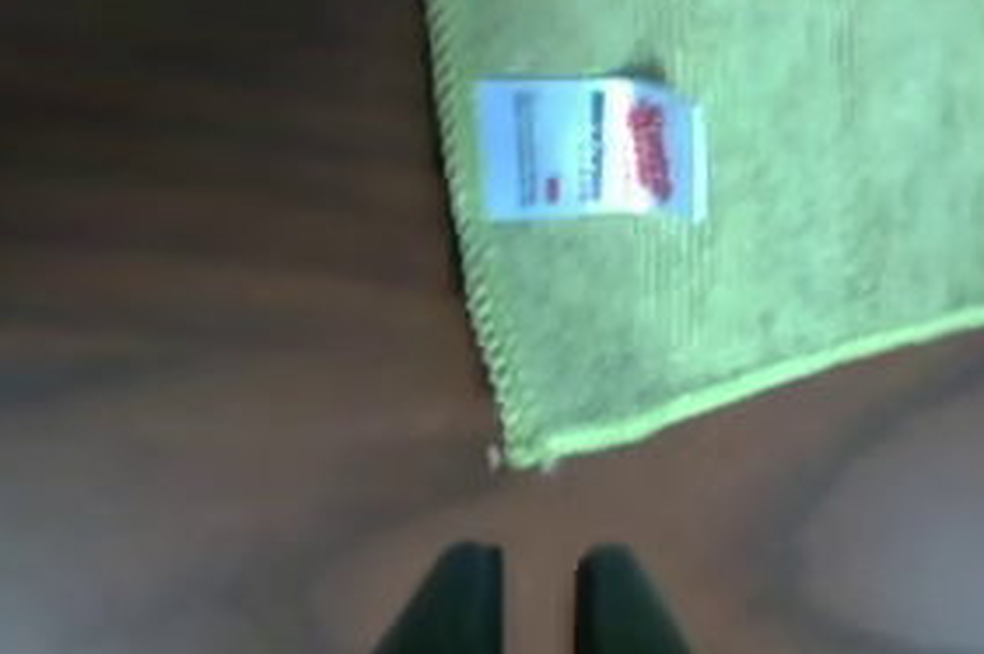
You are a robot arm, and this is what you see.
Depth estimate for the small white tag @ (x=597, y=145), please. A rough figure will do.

18cm

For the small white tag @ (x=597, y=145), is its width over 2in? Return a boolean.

false

